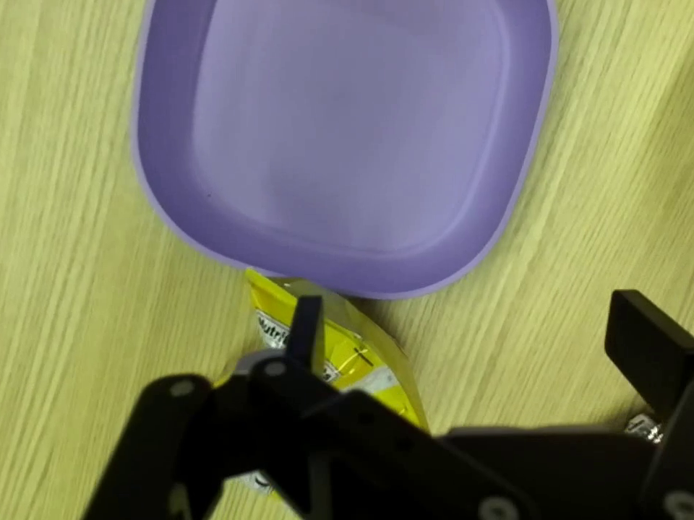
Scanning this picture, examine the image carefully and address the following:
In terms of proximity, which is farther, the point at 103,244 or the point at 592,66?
the point at 103,244

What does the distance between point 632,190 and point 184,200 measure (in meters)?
0.231

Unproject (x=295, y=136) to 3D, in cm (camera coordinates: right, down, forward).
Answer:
(-2.6, -6.4, 27.1)

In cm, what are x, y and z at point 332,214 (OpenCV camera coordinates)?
(-0.7, -2.4, 27.8)

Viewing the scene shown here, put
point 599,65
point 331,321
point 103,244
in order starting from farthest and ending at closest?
point 103,244
point 599,65
point 331,321

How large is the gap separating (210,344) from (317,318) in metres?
0.172

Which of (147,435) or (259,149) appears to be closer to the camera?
(147,435)

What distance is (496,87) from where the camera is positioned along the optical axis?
262mm

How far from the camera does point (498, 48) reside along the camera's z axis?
0.259 meters

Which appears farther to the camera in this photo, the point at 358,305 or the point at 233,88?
the point at 358,305

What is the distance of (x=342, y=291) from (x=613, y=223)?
0.490ft

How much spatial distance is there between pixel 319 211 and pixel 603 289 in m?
0.159

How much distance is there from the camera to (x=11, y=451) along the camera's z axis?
312mm

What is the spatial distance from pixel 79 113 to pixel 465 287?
8.70 inches

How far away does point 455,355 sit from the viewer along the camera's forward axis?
0.959 feet

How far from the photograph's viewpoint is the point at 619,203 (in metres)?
0.273

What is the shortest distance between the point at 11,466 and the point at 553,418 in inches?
12.33

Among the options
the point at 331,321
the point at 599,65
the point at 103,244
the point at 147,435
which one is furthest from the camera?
the point at 103,244

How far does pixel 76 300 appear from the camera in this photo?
294 millimetres

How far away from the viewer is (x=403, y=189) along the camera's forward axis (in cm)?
27.4

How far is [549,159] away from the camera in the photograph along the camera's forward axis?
10.65 inches

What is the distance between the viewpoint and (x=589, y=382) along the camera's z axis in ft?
0.959

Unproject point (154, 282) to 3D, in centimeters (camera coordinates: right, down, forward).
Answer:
(-10.4, 1.2, 29.0)
